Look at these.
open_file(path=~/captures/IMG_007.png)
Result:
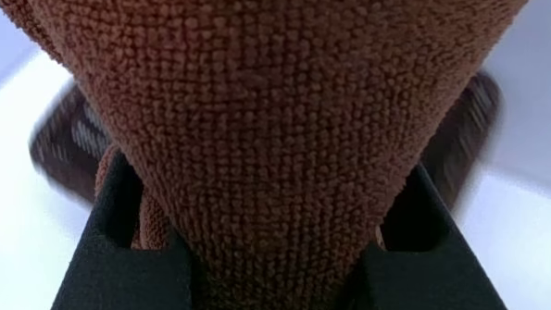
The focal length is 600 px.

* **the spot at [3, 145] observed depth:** 0.606 metres
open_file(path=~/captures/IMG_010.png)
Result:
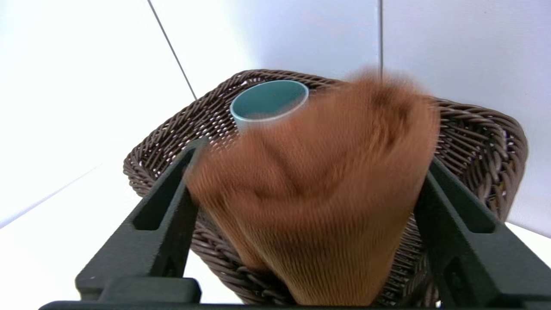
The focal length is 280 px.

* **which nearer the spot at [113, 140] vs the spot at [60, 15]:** the spot at [60, 15]
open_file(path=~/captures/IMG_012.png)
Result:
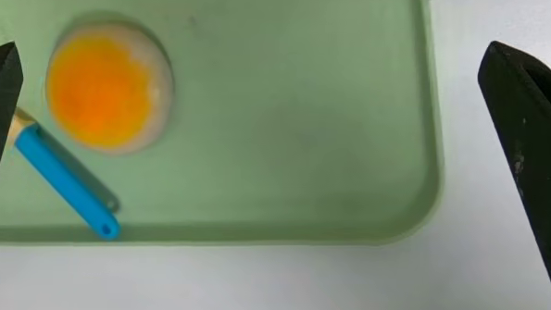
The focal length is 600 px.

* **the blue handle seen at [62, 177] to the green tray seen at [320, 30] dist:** 0.157 metres
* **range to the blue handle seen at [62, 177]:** 0.317 metres
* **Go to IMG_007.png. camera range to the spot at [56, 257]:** 0.502 metres
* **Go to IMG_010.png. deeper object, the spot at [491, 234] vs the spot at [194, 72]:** the spot at [194, 72]
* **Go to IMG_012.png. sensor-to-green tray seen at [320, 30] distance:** 0.280 metres
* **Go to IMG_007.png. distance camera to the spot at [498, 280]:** 0.422 metres
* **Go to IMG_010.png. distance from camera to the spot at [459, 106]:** 0.203 metres
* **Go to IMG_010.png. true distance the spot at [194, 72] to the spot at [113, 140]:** 0.187 metres
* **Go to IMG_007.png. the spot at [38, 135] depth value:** 0.451 metres
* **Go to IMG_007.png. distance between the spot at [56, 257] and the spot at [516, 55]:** 0.382 metres
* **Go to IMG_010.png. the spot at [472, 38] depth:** 0.179 metres
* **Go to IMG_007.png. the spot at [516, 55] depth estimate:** 0.368 metres
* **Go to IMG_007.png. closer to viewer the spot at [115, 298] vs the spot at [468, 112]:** the spot at [115, 298]
